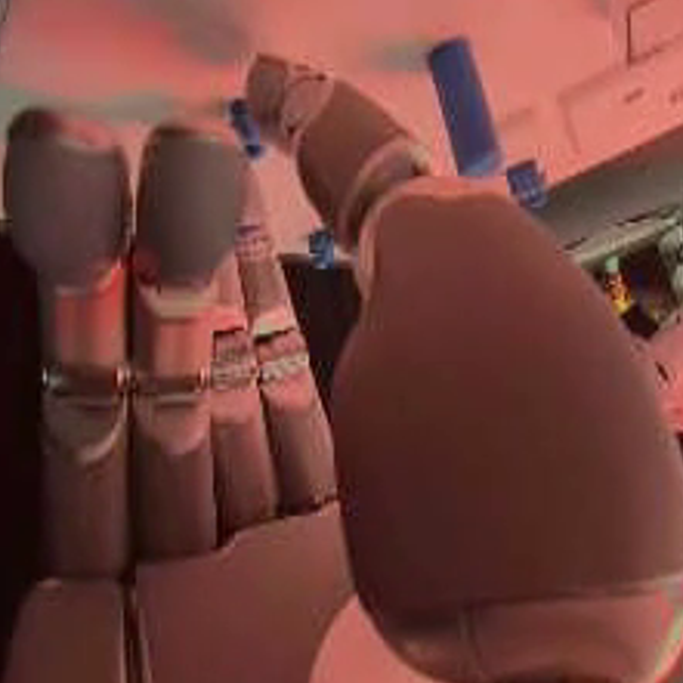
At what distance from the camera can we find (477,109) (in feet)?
0.394

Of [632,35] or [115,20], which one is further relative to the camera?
[632,35]

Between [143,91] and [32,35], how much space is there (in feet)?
0.137

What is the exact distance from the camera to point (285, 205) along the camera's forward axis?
23.9 cm

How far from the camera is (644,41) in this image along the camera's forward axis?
12.2 centimetres

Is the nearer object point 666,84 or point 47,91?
point 47,91

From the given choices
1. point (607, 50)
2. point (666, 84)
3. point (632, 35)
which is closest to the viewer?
point (632, 35)

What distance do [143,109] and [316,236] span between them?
6.70 inches

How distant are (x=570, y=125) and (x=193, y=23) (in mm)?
223

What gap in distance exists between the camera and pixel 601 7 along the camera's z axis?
5.03 inches

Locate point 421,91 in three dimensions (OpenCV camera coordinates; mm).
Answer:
(35, -86, 163)

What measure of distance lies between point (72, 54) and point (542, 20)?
0.556 ft

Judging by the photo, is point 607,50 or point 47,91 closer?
point 47,91

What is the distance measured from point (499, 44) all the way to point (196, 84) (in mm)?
119

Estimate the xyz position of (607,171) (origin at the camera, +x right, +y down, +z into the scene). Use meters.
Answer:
(0.263, -0.127, 0.344)

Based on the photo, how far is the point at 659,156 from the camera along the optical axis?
33.6 centimetres

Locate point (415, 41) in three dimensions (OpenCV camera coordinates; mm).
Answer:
(28, -88, 134)

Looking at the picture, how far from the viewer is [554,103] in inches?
7.62

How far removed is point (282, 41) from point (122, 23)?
0.051m

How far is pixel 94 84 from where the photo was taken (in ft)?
0.357

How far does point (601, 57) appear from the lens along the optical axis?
6.28 inches

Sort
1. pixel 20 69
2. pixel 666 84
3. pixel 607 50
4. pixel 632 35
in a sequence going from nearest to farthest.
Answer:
pixel 20 69
pixel 632 35
pixel 607 50
pixel 666 84

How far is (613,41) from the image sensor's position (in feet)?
0.483
